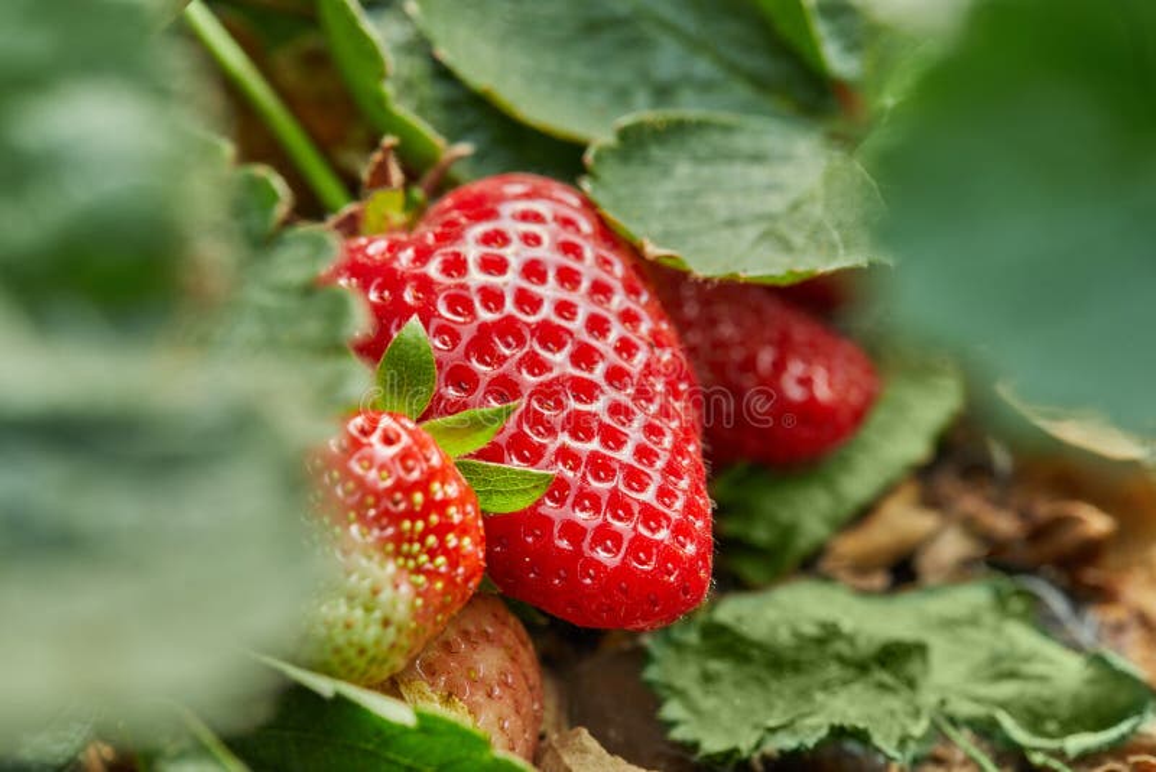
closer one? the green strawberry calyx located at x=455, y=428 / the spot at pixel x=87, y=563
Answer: spot at pixel x=87, y=563
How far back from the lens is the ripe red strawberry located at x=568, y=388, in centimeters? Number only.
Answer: 18.5
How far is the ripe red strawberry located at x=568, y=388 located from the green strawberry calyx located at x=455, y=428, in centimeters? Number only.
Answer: 1.2
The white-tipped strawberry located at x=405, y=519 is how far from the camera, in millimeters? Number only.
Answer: 169
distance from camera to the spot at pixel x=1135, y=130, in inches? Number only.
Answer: 5.9
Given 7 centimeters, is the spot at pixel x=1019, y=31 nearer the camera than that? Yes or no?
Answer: No.
